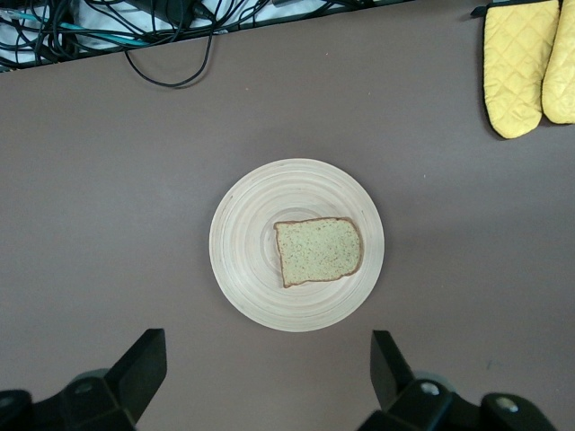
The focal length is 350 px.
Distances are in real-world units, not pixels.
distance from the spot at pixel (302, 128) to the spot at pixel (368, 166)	13.9 cm
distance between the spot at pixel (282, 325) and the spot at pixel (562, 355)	53.3 cm
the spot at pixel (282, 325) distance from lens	62.6 cm
